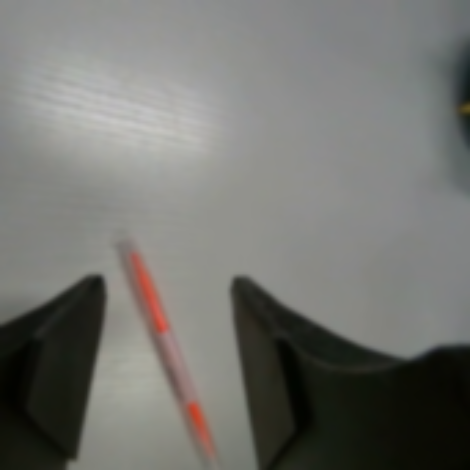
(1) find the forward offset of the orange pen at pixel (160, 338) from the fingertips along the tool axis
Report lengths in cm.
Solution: About 0.9 cm along the axis.
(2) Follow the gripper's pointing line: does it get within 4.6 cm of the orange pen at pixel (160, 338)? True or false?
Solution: false
